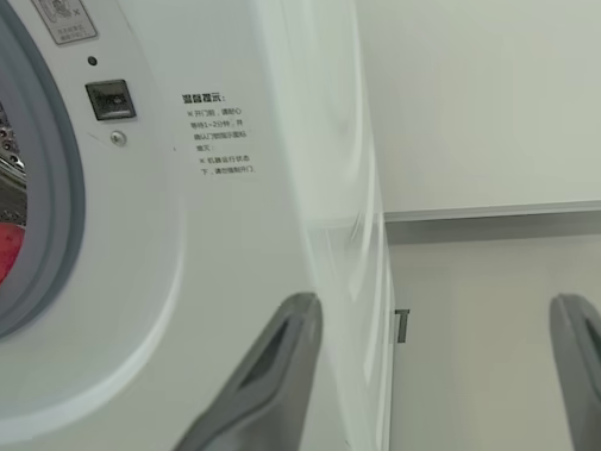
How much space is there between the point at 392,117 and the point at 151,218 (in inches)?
24.53

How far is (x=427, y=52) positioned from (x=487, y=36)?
9.0cm

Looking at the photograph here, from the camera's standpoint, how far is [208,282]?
373 mm

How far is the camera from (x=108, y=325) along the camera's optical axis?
41.9 centimetres

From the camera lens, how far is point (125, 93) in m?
0.347

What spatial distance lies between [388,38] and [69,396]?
0.662 metres

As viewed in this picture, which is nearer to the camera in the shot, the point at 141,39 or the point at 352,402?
the point at 141,39

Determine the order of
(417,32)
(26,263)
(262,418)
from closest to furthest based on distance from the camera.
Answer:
1. (262,418)
2. (26,263)
3. (417,32)

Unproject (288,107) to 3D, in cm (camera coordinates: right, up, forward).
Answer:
(-0.5, 6.4, 33.4)

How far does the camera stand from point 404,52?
0.886 m

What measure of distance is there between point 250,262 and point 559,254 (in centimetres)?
77.1

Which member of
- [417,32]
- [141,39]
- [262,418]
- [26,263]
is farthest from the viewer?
[417,32]

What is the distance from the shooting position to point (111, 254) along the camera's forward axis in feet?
1.294

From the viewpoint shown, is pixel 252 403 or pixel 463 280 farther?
pixel 463 280

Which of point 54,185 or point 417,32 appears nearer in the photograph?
point 54,185

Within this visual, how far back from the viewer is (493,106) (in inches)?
35.20

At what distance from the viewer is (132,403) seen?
1.400ft

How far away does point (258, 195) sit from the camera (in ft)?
1.127

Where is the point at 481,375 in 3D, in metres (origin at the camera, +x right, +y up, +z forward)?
(0.237, -0.197, 0.729)

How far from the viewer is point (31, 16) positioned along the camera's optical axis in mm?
339

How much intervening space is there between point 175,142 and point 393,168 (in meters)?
0.664

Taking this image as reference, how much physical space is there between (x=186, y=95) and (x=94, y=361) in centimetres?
21.4

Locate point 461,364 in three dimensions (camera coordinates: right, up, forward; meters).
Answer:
(0.216, -0.188, 0.756)
